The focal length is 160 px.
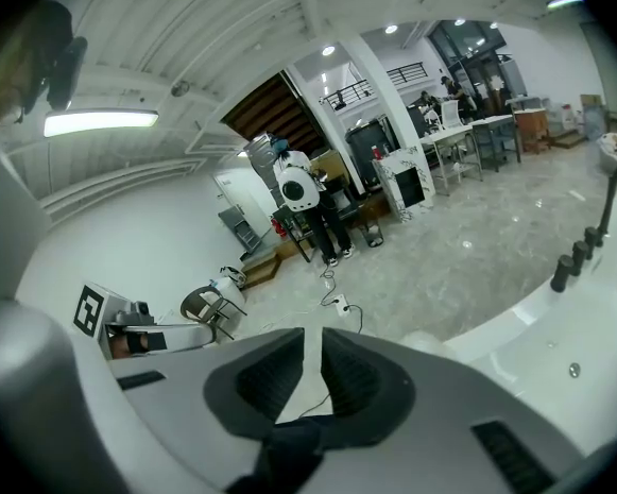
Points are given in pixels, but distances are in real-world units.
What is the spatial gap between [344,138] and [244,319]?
3169 millimetres

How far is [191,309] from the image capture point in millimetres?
1745

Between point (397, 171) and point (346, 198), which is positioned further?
point (346, 198)

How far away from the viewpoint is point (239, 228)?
339.5 cm

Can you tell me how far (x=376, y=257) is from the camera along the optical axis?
1.574 meters

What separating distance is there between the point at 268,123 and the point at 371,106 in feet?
19.888

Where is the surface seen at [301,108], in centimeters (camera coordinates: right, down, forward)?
(-16.3, -270.2, 259.3)

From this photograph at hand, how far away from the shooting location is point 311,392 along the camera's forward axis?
79.1 centimetres

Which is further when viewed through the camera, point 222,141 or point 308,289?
point 222,141

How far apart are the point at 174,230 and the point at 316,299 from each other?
2557mm

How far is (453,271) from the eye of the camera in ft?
3.002

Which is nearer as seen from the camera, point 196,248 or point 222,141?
point 196,248

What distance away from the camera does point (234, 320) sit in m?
2.035

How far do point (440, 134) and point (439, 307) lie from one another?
7.497ft

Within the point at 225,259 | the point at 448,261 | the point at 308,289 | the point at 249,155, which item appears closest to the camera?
the point at 448,261

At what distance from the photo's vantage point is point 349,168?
221.6 cm

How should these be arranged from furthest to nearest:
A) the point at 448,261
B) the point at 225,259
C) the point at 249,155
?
the point at 225,259 > the point at 249,155 > the point at 448,261

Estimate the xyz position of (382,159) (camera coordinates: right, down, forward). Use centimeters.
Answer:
(80.8, -96.4, 154.6)

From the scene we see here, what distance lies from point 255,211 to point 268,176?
2270mm

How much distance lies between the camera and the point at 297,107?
2.575 m

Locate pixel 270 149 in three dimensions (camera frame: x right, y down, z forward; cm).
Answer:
(-60.9, -154.4, 229.3)

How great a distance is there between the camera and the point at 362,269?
1551 millimetres

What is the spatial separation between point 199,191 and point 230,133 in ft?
4.485
